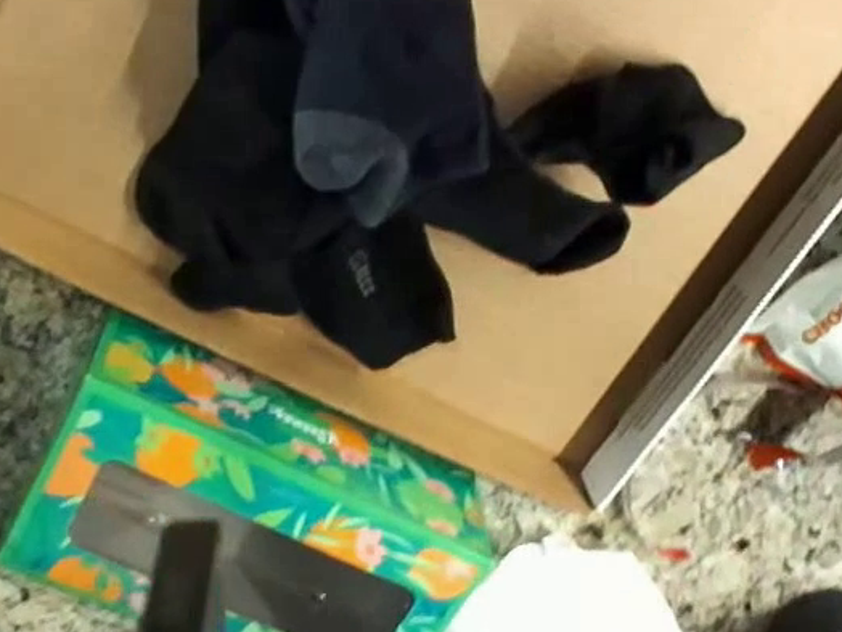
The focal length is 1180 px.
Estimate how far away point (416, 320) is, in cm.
60.5
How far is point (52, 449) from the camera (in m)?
0.560
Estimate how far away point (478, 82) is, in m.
0.511
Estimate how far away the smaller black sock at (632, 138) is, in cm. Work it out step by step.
Real size ≈ 6.5 cm
Edges: (590, 78), (670, 191)
Size in pixels = √((670 − 590)² + (191 − 78)²) = 138 px
Distance = focal length × real size ÷ size in pixels = 1180 × 6.5 ÷ 138 = 55.6 cm
